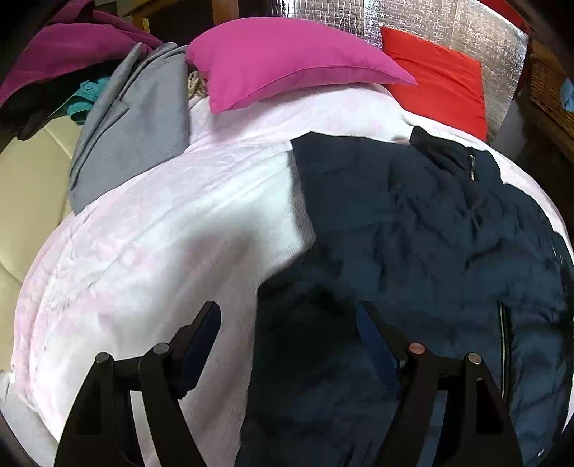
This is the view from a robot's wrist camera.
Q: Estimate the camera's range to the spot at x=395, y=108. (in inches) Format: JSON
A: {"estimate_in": 15.3}
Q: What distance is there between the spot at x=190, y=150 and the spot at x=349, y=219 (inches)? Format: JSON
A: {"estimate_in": 13.7}
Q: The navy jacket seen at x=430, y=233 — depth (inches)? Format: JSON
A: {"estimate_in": 6.2}
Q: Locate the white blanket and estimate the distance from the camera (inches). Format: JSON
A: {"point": [143, 251], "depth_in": 8.4}
